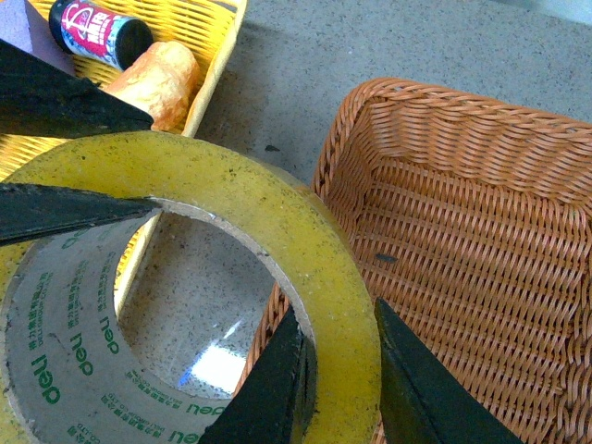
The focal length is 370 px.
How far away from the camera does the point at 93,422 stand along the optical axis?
0.349 feet

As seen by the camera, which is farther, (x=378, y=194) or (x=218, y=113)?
(x=218, y=113)

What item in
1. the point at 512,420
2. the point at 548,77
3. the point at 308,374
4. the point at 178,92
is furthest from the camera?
the point at 548,77

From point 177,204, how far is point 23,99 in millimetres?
37

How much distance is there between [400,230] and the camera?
28.9 centimetres

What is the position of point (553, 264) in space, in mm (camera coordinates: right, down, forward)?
(190, 28, 270)

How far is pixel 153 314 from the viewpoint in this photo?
11.96 inches

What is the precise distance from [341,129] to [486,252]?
14.4 centimetres

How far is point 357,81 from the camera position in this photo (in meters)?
0.337

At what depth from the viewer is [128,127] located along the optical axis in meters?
0.091

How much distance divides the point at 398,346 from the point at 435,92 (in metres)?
0.225

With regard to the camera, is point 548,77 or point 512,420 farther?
point 548,77

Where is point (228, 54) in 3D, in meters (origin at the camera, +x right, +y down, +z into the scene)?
(-0.054, -0.135, 0.287)

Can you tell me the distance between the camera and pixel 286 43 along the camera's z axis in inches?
14.03

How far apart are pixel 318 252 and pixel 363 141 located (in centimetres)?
21.4

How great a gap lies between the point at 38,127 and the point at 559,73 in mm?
392

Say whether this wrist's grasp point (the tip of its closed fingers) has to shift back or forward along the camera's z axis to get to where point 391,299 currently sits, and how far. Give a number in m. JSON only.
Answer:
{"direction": "forward", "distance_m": 0.176}

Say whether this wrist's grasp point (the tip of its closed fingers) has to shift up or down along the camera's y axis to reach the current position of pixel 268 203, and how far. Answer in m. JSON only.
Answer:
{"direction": "up", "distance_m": 0.028}

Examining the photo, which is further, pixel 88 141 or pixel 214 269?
pixel 214 269

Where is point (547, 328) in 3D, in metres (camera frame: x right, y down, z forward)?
(0.180, 0.074, 0.263)

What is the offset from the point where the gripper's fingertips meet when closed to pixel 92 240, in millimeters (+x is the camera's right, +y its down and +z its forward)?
(-69, -18, 9)

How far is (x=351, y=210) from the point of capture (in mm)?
284

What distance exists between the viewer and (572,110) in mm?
312

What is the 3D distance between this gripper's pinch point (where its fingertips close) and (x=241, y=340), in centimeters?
21.0

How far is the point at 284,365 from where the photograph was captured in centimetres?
7.2

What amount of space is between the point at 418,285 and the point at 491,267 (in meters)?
0.056

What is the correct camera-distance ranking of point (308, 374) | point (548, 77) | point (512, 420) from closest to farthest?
point (308, 374) < point (512, 420) < point (548, 77)
